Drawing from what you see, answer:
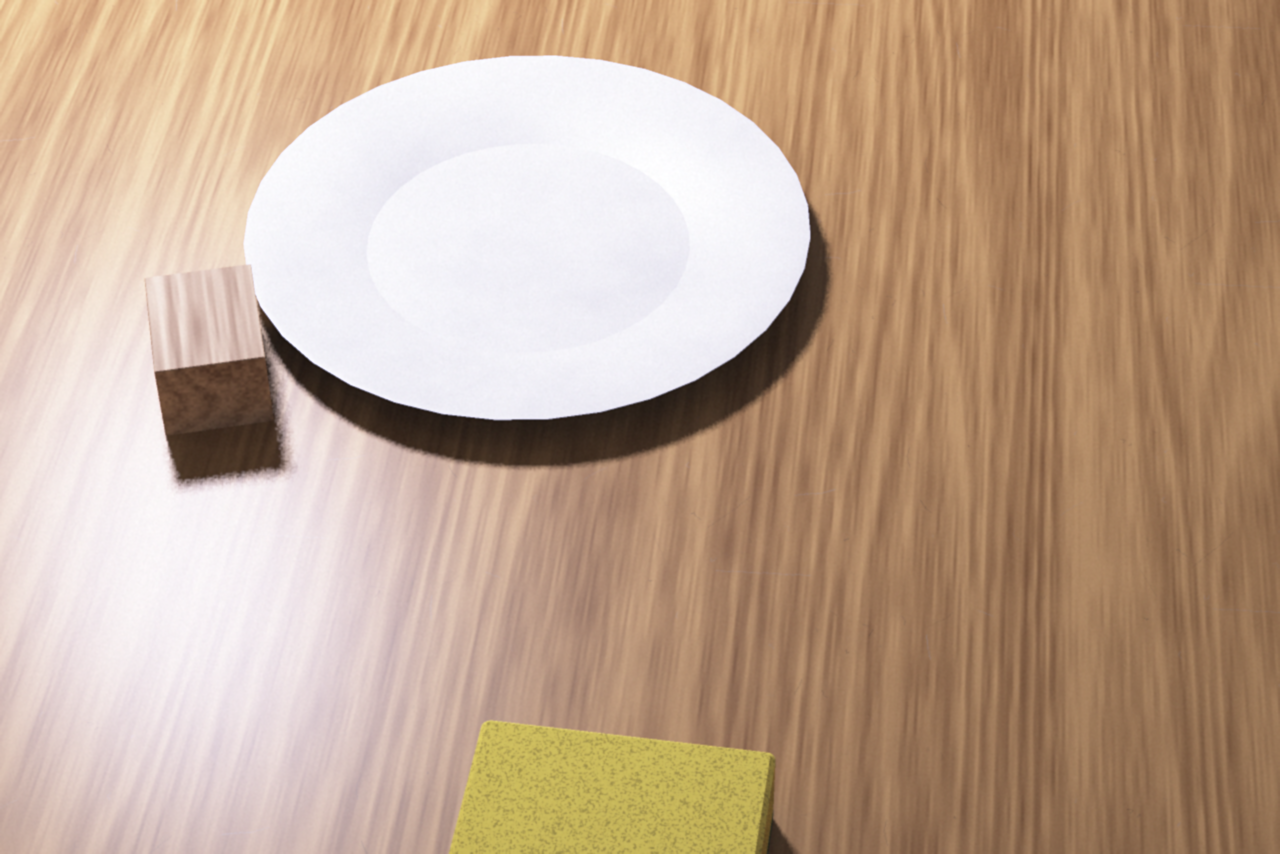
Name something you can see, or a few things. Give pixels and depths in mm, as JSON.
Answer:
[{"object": "block", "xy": [208, 349], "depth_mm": 1131}]

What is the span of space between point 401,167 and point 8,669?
32.7cm

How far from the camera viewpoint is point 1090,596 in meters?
1.078

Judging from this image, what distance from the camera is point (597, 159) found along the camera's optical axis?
1.272 m

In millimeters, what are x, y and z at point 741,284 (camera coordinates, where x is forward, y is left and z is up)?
(1196, -44, 62)

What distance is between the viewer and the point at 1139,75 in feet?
4.336

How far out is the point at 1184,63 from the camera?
1.328m

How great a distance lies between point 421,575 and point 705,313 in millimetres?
184

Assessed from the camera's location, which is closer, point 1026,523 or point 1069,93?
point 1026,523

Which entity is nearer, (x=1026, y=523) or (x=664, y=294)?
(x=1026, y=523)

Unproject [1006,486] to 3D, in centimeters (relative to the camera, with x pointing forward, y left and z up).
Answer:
(112.2, -15.0, -2.4)

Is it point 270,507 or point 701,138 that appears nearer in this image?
point 270,507

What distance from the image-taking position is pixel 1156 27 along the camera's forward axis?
1.350 meters

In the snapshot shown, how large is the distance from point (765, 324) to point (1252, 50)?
32.6 centimetres

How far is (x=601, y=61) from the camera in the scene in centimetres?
130.8

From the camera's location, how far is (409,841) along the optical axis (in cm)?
99.4

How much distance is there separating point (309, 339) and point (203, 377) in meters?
0.058

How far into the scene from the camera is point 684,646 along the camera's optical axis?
106.1 centimetres
